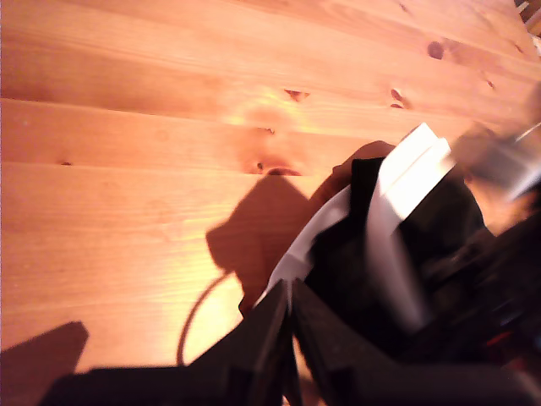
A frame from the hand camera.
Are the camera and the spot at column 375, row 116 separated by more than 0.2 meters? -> Yes
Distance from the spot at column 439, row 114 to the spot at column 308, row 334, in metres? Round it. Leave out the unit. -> 0.47
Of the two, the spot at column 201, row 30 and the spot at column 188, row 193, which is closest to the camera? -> spot at column 188, row 193
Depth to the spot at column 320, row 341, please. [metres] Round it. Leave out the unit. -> 0.09
